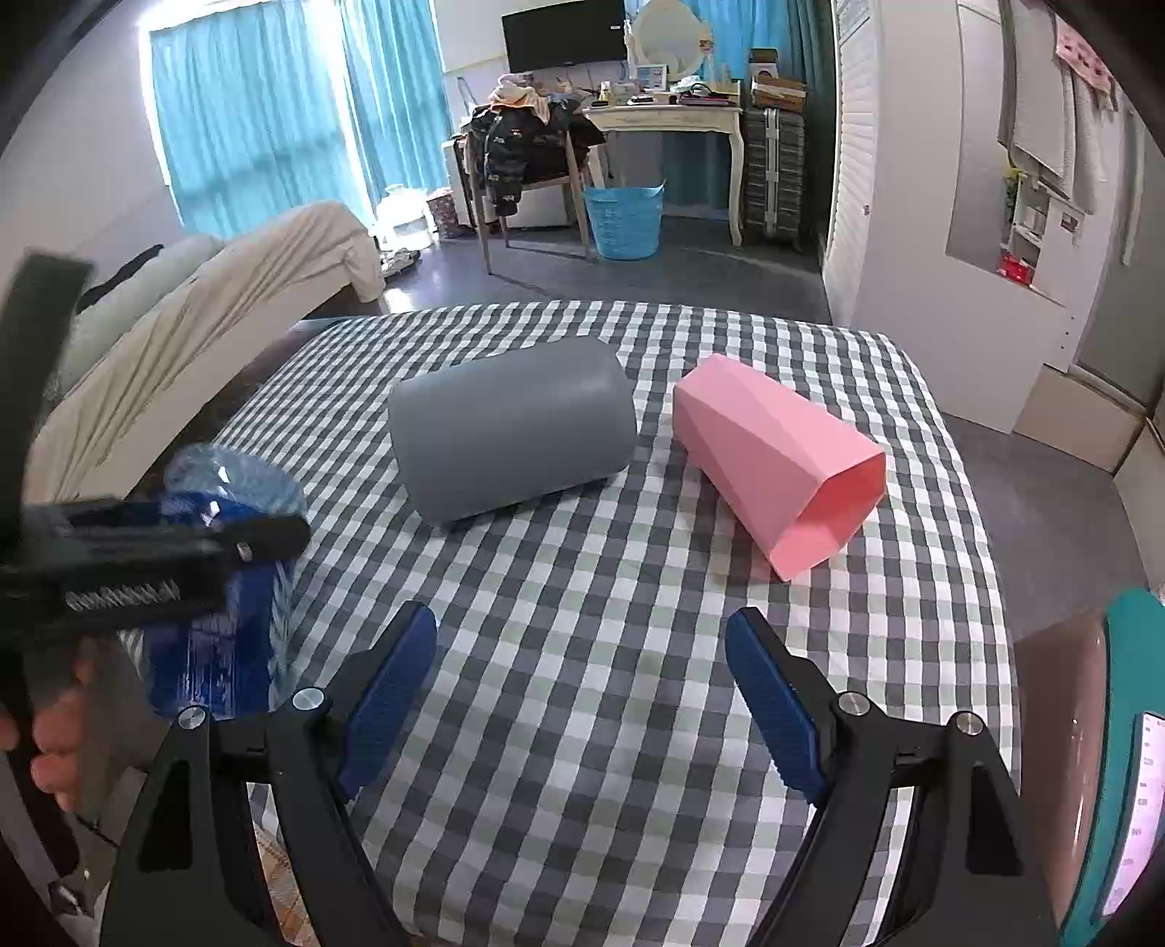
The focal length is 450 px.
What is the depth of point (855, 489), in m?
0.165
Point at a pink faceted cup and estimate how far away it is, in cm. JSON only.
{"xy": [782, 462], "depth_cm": 15.1}
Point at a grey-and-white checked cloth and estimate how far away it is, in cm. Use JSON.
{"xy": [582, 619], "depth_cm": 17.9}
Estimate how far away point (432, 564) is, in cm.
20.6
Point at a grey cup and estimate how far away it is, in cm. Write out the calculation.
Location: (510, 428)
Opposite edges: (397, 463), (633, 392)
Span in the image = sqrt((633 - 397)**2 + (463 - 392)**2) = 246 px
True span ~ 10.4 cm
Depth = focal length * true span / span in the image = 450 * 10.4 / 246 = 19.0 cm
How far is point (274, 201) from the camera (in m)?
2.089
